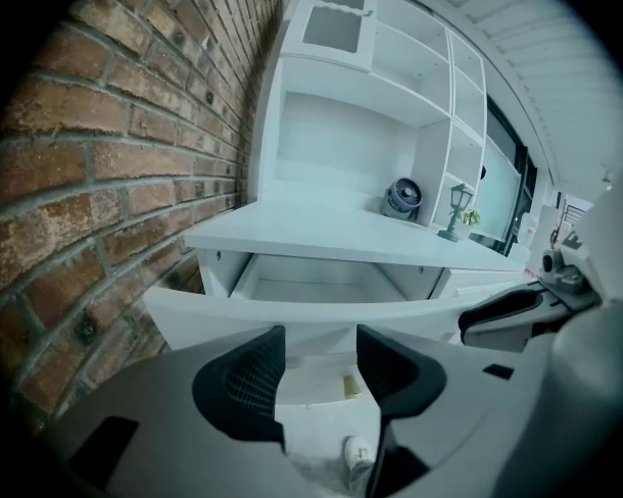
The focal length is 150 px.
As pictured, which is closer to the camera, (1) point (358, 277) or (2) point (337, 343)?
(2) point (337, 343)

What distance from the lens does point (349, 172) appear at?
2.505ft

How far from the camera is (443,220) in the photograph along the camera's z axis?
727mm

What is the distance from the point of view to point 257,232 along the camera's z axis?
190 millimetres

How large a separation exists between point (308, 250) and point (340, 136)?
79.1 centimetres

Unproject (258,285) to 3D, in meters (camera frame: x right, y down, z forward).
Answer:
(-0.134, 0.092, 0.381)

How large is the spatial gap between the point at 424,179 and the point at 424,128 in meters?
0.293

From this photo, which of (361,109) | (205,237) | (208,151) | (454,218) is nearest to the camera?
(205,237)

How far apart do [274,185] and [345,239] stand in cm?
57.1

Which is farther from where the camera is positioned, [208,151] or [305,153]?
[305,153]

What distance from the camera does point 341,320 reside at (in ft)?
0.304

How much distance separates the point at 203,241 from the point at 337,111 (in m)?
0.874

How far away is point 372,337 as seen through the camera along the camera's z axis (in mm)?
74

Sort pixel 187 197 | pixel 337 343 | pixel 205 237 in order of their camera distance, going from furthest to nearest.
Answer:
pixel 187 197
pixel 205 237
pixel 337 343

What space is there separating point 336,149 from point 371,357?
0.865 metres

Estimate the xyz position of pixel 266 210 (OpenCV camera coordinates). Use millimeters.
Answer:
(-104, -87, 342)

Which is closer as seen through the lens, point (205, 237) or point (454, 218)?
point (205, 237)

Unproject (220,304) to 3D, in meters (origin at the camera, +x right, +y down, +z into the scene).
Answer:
(-0.061, 0.037, 0.092)

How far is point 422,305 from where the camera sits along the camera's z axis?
0.103m

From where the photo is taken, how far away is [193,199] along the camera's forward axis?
1.048ft

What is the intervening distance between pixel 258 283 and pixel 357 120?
88.9 cm

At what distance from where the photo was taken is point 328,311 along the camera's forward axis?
0.316 feet

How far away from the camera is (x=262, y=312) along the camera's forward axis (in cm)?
9.2
